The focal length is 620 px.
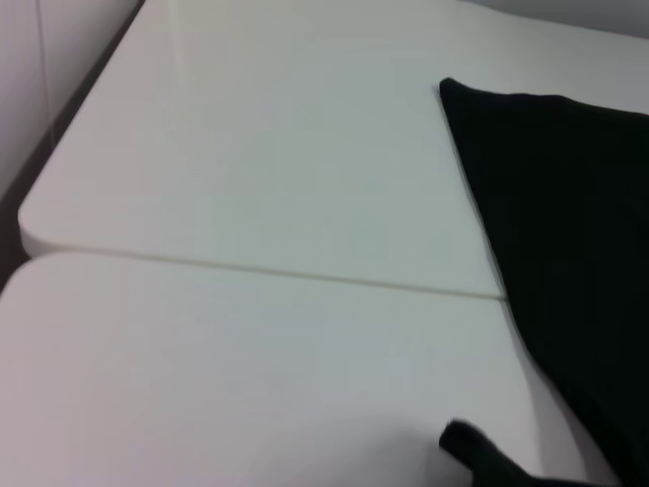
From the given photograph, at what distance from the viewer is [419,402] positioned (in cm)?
28.9

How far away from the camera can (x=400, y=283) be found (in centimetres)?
35.4

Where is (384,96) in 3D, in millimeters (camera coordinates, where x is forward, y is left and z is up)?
(555, -60, 135)

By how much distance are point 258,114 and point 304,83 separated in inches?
3.13

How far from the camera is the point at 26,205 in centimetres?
35.3

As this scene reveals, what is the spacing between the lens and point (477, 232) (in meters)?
0.408

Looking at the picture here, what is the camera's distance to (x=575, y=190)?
0.470m

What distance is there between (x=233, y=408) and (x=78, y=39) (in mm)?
376

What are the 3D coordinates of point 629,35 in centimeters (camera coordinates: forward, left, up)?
(87.3, -43.6, 29.7)

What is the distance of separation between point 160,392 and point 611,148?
1.456 ft

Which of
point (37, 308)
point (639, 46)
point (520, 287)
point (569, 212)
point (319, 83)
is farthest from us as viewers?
point (639, 46)

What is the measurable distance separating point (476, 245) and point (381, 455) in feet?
0.579

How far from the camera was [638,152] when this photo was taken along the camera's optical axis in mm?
542

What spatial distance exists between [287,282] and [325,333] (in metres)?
0.041

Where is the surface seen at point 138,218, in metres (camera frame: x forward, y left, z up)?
(0.362, 0.105, 0.017)

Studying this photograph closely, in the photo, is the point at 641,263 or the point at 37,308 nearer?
the point at 37,308

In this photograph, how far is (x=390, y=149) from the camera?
0.479 metres

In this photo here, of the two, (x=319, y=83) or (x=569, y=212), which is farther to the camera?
(x=319, y=83)

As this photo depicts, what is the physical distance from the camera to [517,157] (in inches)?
19.57

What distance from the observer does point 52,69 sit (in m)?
0.470

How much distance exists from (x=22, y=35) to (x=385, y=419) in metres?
0.352

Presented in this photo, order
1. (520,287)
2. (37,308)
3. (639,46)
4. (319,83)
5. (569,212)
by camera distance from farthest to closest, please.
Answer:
(639,46), (319,83), (569,212), (520,287), (37,308)

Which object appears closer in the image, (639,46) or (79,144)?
(79,144)
